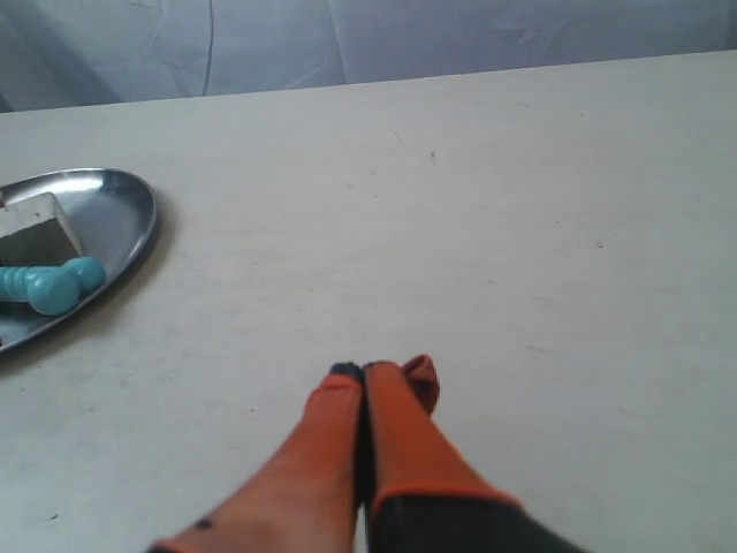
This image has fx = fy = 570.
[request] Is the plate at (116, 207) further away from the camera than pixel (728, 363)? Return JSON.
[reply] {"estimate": true}
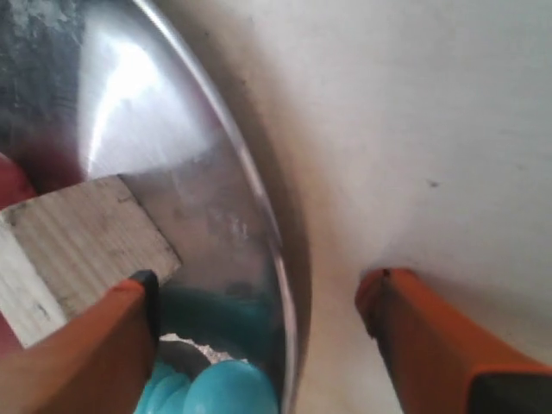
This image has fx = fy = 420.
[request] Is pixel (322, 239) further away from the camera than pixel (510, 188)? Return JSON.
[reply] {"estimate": true}
